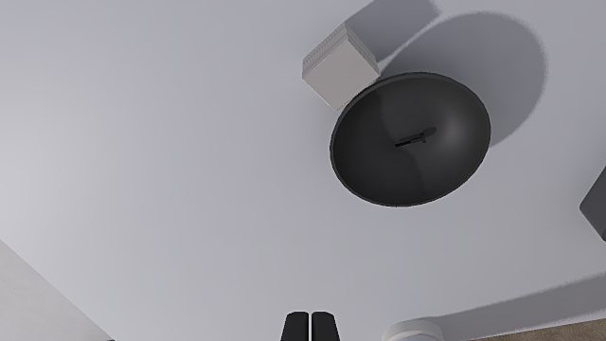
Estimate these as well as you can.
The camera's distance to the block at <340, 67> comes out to 31.6 centimeters.
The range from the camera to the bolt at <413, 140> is 39.3 centimeters.
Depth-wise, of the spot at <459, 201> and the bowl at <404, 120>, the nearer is the bowl at <404, 120>.
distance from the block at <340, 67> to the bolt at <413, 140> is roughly 12.1 centimeters
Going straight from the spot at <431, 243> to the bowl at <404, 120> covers 18.3 centimeters.
